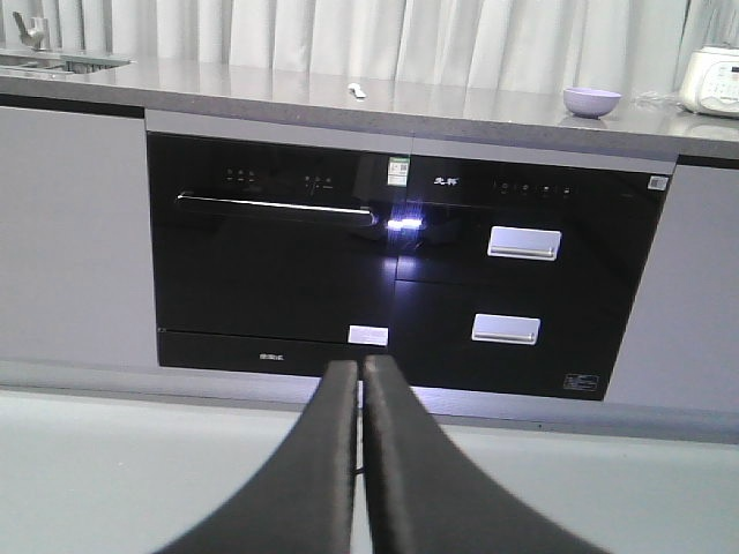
If I'm looking through this camera, how far away is the spot at pixel column 236, row 508? Answer: Approximately 0.07 metres
Taking depth into account, what's the distance between the black ovens located at column 276, row 267 and the bowl located at column 591, row 100? Answer: Approximately 0.83 metres
Can you tell how far the spot at pixel column 326, row 112 is from the camera? Answer: Approximately 1.23 metres
Give me the range from the camera to the black ovens located at column 276, row 267. Answer: Approximately 1.38 metres
How far apart are the spot at pixel column 572, row 473 and the spot at pixel column 95, row 278 in real space, point to point? Answer: Approximately 1.26 metres
